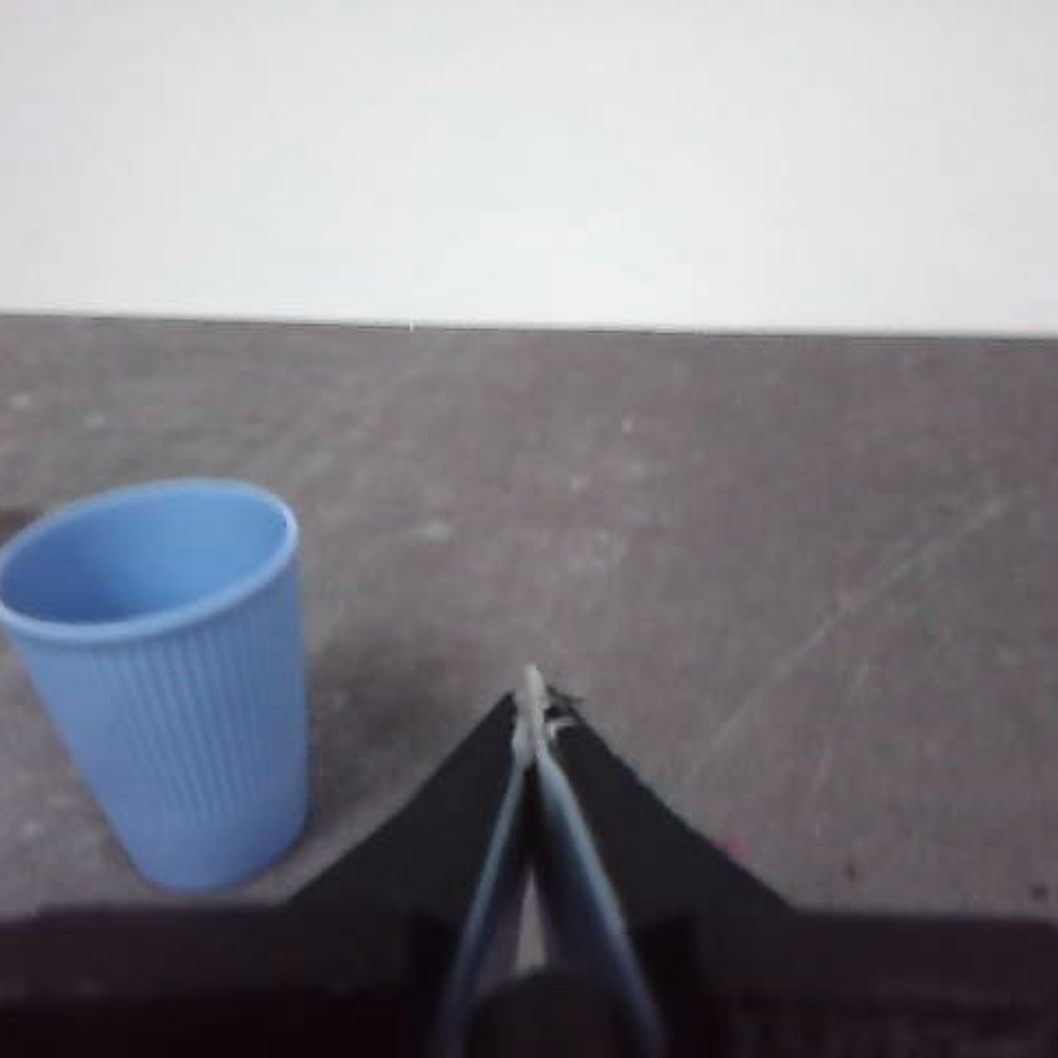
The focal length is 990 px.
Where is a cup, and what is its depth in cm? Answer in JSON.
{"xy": [170, 662], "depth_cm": 25.5}
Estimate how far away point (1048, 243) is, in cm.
66.4
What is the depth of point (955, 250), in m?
0.677
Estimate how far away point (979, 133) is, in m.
0.640
